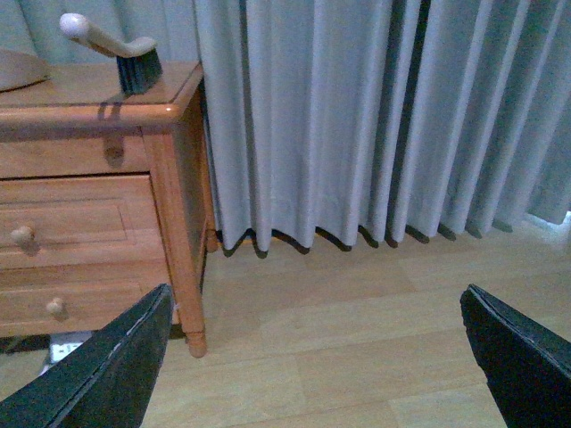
**Question:** Say the depth of the spot at pixel column 533, row 300.
**Answer:** Close to 88.8 cm.

**Question:** The spot at pixel column 359, row 364 is how far from the spot at pixel column 467, row 40?
**Answer:** approx 70.8 cm

**Question:** Check whether the distance from the camera to the spot at pixel column 467, row 40 is below 40 cm. Answer yes or no.
**Answer:** No

**Question:** Which sits further from the lens, the spot at pixel column 409, row 218 or the spot at pixel column 261, row 93?
**Answer:** Looks like the spot at pixel column 409, row 218.

**Question:** Okay, the spot at pixel column 451, row 81 versus the spot at pixel column 539, row 162: which one's closer to the camera?
**Answer:** It looks like the spot at pixel column 451, row 81 is nearer.

**Question:** Say the depth of the spot at pixel column 359, row 364.
**Answer:** I'd say 72.9 cm.

**Question:** The spot at pixel column 533, row 300 to the spot at pixel column 539, row 162, how far?
**Answer:** I get 34.9 cm.

